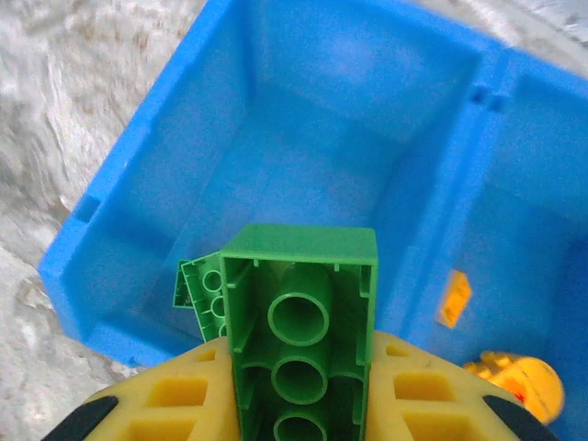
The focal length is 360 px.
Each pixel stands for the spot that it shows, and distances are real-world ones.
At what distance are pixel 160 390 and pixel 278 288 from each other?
0.03m

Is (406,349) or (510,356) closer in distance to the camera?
(406,349)

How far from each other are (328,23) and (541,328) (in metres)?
0.26

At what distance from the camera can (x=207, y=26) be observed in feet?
0.60

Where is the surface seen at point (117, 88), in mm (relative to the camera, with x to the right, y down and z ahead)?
(-145, -108, 290)

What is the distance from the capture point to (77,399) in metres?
0.24

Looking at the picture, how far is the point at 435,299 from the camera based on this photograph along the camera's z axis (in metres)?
0.16

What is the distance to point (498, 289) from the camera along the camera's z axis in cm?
27.2

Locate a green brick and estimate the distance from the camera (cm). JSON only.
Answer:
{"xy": [299, 276], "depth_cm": 7.7}

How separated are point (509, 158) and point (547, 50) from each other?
15.8cm

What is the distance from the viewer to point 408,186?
0.739ft

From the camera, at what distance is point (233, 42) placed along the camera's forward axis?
210 millimetres

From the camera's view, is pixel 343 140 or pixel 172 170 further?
pixel 343 140

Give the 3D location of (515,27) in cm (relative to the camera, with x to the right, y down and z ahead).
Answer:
(20.8, -18.3, 33.4)

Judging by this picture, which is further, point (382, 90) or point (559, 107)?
point (382, 90)

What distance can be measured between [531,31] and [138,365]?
16.78 inches

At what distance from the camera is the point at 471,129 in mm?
178

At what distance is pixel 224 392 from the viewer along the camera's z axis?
0.07 meters
